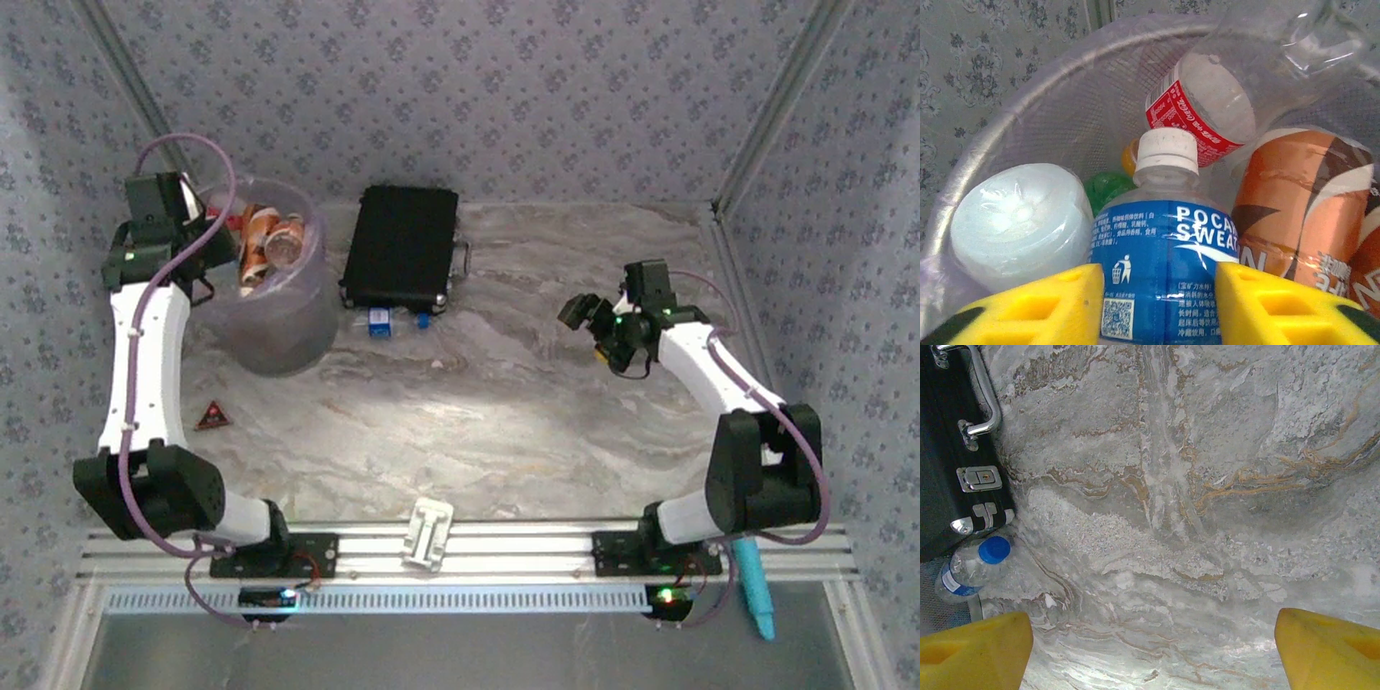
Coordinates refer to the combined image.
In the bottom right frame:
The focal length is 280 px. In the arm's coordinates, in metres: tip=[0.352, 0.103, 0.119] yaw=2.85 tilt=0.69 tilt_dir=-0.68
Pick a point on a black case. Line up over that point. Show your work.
Black case: pixel (941, 453)
Going straight down, the gripper lands at: (1253, 546)
Error right in the picture ≈ -0.292 m
Error up in the picture ≈ 0.065 m
Picture right, in the arm's axes = (cos(yaw), sin(yaw)) = (cos(2.85), sin(2.85)) = (-0.958, 0.287)
Picture up, in the arm's axes = (-sin(yaw), cos(yaw)) = (-0.287, -0.958)
Move = error right · picture right + error up · picture up = -0.292 · (-0.958, 0.287) + 0.065 · (-0.287, -0.958) = (0.261, -0.146) m
New position = tip + move = (0.352, 0.103) + (0.261, -0.146) = (0.613, -0.043) m
Distance to move = √(0.261² + (-0.146)²) = 0.299 m
Lined up to begin with (within 0.02 m)? 0.299 ≥ 0.02, so no
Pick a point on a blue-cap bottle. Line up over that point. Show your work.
Blue-cap bottle: pixel (966, 568)
Going straight down, the gripper lands at: (1253, 546)
Error right in the picture ≈ -0.314 m
Error up in the picture ≈ -0.068 m
Picture right, in the arm's axes = (cos(yaw), sin(yaw)) = (cos(2.85), sin(2.85)) = (-0.958, 0.287)
Picture up, in the arm's axes = (-sin(yaw), cos(yaw)) = (-0.287, -0.958)
Move = error right · picture right + error up · picture up = -0.314 · (-0.958, 0.287) + (-0.068) · (-0.287, -0.958) = (0.320, -0.025) m
New position = tip + move = (0.352, 0.103) + (0.320, -0.025) = (0.672, 0.078) m
Distance to move = √(0.320² + (-0.025)²) = 0.321 m
Lined up to begin with (within 0.02 m)? 0.321 ≥ 0.02, so no
